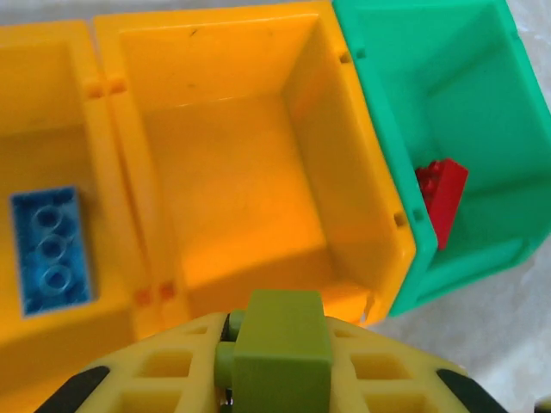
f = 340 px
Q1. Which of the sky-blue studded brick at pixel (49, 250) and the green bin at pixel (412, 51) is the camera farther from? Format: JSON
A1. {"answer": "green bin"}

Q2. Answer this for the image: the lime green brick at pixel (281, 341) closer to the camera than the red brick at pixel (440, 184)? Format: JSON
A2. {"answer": true}

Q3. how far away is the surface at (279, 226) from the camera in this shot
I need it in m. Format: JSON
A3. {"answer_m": 0.228}

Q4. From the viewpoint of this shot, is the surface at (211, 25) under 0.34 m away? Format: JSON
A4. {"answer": true}

